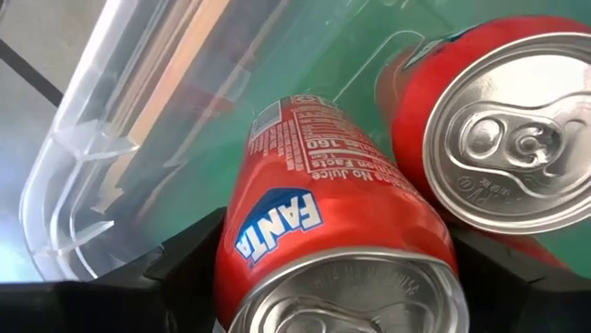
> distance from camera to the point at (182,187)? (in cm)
About 25.2 cm
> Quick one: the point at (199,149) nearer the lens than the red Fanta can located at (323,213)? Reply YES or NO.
NO
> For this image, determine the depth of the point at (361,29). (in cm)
About 19.0 cm
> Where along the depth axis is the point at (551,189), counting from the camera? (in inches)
About 3.1 in
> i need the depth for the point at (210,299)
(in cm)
About 8.0 cm
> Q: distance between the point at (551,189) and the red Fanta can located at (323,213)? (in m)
About 0.065 m
